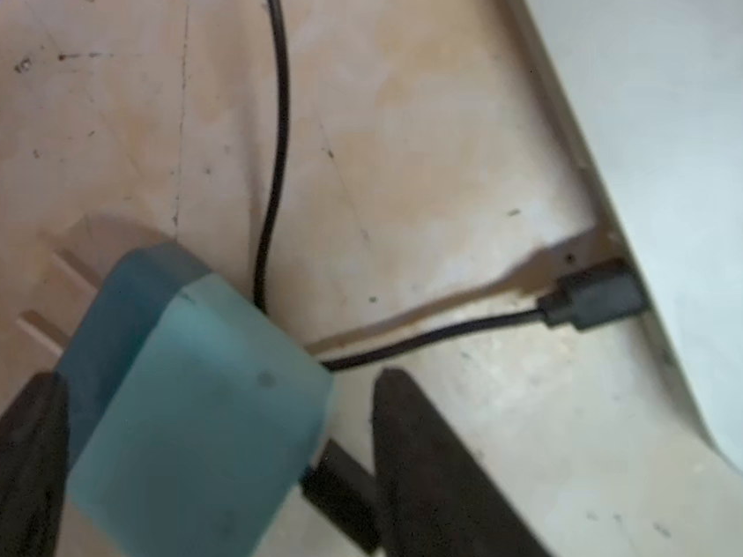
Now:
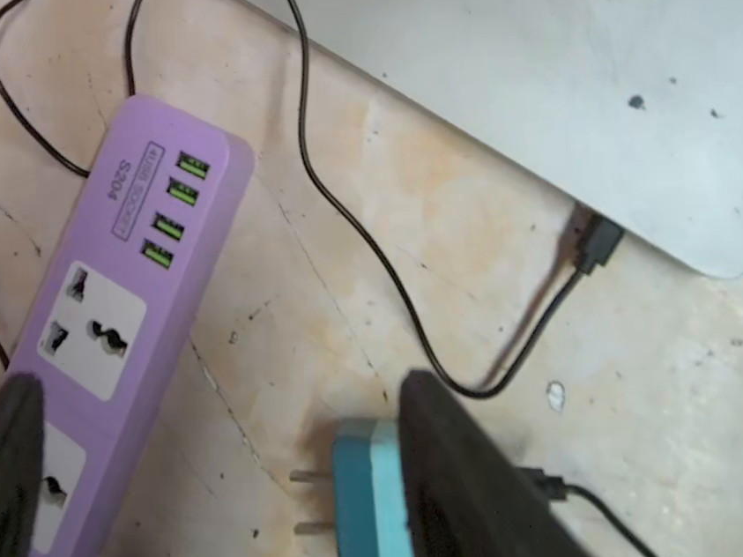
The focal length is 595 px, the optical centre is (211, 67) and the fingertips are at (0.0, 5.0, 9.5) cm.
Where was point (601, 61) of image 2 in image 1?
out of view
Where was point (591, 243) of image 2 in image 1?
[586, 292]
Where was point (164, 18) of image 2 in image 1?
out of view
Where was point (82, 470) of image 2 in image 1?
out of view
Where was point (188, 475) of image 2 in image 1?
out of view
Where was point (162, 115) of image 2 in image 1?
out of view
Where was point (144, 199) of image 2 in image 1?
out of view
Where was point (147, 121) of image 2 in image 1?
out of view
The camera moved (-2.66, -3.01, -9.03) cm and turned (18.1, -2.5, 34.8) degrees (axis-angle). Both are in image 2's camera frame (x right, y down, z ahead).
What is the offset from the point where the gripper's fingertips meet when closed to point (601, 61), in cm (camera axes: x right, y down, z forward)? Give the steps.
Same point in image 1: out of view, so can't triangulate
Depth by eye ≈ 19.2 cm
Right of the camera = (x - centre x) · depth / focal length = (601 - 211) · 19.2 / 595 = 12.6 cm
Down from the camera = (y - centre y) · depth / focal length = (61 - 67) · 19.2 / 595 = -0.2 cm
From the fingertips = (right, down, depth) - fingertips = (12.6, -0.2, 19.2) - (0.0, 5.0, 9.5) = (12.6, -5.2, 9.7) cm
Is that point where the fingertips would close? no
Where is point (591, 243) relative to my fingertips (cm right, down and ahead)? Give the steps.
Same point in image 1: (586, 292)
Lens distortion: small
Without the rotation = (586, 292) rotated by (-18.1, 2.5, -34.8) degrees = (800, 214)
Disparity in x = 800 - 591 = 209 px
Pixels from centre = 800 - 211 = 589 px
Depth = (focal length · move right - pixels from centre · move ahead) / disparity = (595 · (-2.66) - 589 · (-9.03)) / 209 = (-1582.7 - (-5318.67)) / 209 = 3735.97 / 209 = 17.9 cm
Right of the camera ≈ 11.4 cm
Down from the camera ≈ 5.0 cm
From the fingertips = (right, down, depth) - fingertips = (11.4, 5.0, 17.9) - (0.0, 5.0, 9.5) = (11.4, 0.0, 8.4) cm
Is that point where the fingertips would close? no
